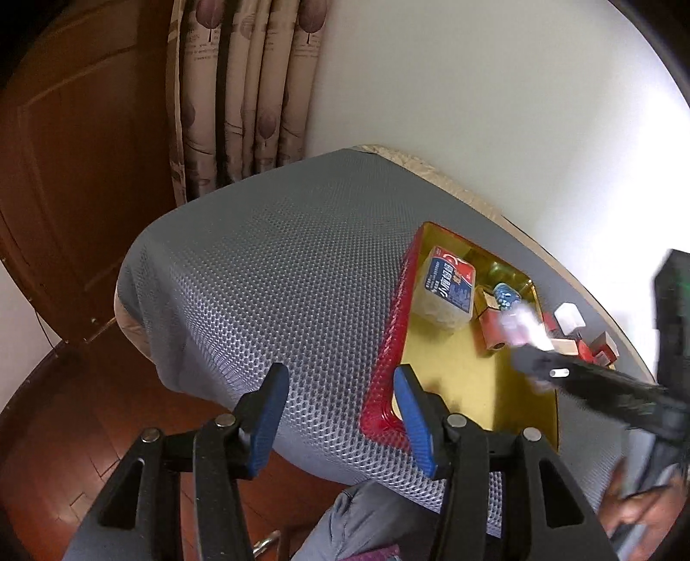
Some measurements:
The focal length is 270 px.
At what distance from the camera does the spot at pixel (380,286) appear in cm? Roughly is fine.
28 cm.

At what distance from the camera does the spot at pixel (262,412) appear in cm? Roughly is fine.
9 cm.

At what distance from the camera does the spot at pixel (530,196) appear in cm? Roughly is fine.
46 cm.

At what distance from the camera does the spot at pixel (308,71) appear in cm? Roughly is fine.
55 cm.

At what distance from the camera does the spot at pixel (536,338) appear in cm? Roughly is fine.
15 cm.

